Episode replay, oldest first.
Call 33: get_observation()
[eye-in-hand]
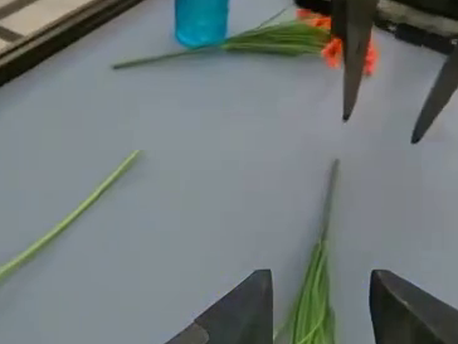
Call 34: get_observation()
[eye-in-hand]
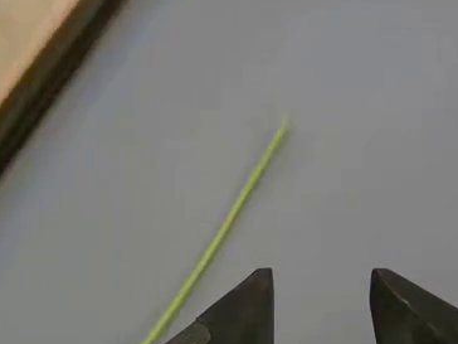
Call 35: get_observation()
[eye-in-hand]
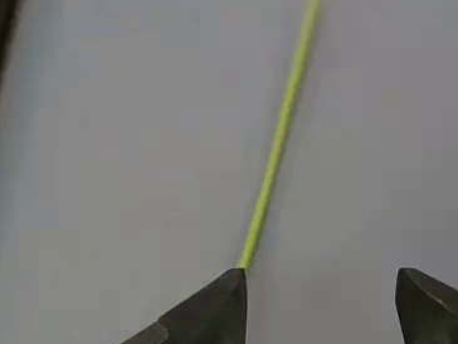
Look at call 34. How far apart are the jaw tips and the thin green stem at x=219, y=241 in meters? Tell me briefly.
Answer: Roughly 0.149 m.
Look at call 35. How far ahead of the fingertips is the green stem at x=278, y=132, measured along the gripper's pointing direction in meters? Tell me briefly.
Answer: About 0.086 m.
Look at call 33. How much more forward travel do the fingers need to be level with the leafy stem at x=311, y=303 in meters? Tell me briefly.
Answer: The leafy stem at x=311, y=303 is 0.165 m ahead.
